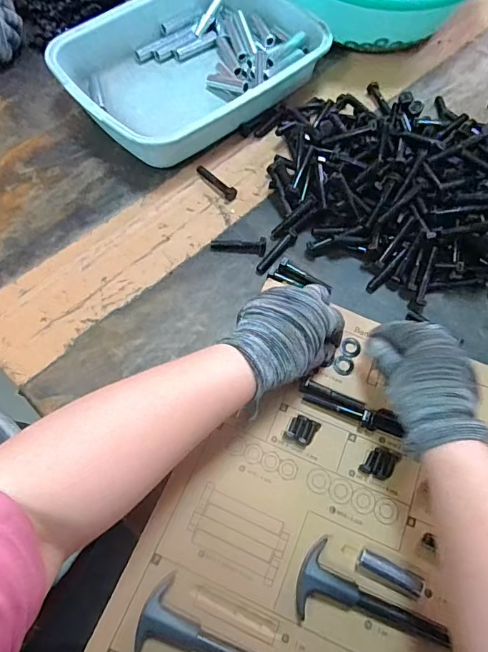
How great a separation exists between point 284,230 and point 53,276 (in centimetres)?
25.8

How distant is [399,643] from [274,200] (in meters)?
0.44

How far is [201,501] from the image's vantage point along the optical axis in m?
0.36

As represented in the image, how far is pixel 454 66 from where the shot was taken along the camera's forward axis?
0.65m

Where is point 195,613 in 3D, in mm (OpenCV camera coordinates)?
(-36, 216, 327)

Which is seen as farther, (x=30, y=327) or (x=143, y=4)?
(x=143, y=4)

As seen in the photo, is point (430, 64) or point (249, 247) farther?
point (430, 64)

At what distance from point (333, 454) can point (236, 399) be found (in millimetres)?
120

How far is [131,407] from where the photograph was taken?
0.28m

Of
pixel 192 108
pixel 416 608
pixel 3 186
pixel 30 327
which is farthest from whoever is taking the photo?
pixel 192 108

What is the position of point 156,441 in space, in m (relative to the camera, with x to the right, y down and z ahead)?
(-0.057, 0.074, 0.283)

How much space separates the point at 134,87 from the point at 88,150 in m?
0.12

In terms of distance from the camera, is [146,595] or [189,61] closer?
[146,595]

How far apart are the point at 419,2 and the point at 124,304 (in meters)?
0.54

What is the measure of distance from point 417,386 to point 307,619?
194 millimetres

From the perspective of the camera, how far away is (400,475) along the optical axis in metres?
0.38

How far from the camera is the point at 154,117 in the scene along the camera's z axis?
0.59 meters

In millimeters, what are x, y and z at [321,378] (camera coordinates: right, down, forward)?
(73, 49, 413)

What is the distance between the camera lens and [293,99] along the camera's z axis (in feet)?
2.00

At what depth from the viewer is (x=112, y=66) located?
0.62 meters

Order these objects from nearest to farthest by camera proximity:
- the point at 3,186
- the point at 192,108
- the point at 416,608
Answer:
the point at 416,608 < the point at 3,186 < the point at 192,108

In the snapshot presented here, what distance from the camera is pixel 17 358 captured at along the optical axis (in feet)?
1.43

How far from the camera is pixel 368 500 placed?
1.206 feet
